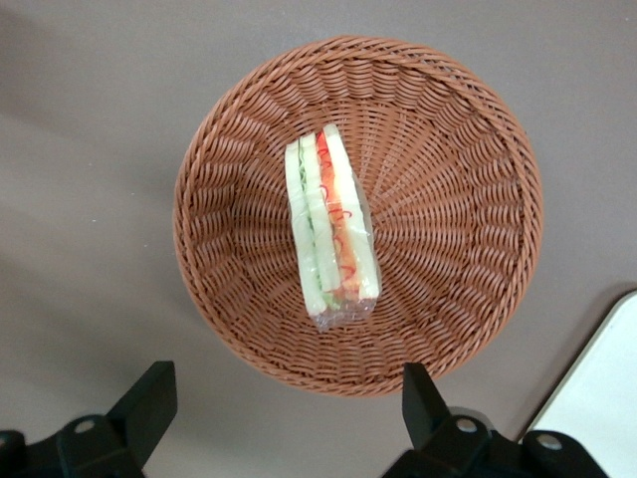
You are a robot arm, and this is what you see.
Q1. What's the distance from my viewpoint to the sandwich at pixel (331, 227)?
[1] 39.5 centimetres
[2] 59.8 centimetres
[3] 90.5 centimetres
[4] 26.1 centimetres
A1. [4]

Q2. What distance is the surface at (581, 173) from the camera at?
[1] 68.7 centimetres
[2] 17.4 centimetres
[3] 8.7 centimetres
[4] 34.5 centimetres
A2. [4]

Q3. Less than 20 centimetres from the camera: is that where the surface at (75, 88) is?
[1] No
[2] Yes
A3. [1]

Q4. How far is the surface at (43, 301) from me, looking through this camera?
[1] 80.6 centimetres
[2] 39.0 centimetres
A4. [2]

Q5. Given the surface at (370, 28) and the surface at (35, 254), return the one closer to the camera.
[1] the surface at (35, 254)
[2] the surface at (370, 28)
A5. [2]

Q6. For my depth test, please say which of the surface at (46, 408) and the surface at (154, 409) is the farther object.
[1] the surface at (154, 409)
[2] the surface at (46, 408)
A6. [2]

